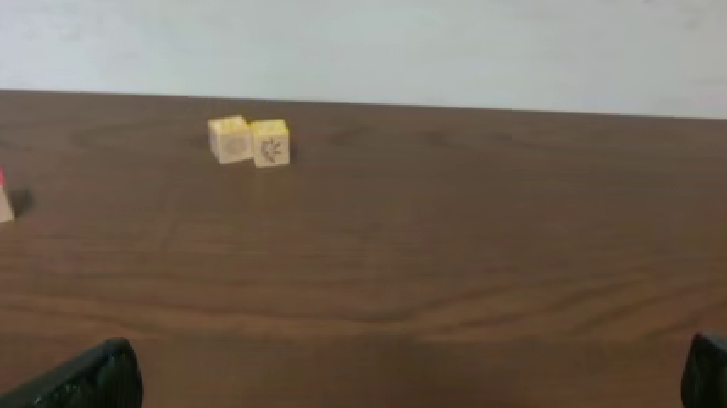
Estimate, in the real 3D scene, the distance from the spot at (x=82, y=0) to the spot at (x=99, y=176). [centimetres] 20.7 centimetres
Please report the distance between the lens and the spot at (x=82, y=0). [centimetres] 54.5 centimetres
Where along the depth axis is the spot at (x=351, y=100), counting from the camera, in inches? 23.6 inches
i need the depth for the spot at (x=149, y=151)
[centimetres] 49.4 centimetres
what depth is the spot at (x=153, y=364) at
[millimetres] 305 millimetres
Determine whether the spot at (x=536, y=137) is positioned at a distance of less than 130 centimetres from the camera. yes
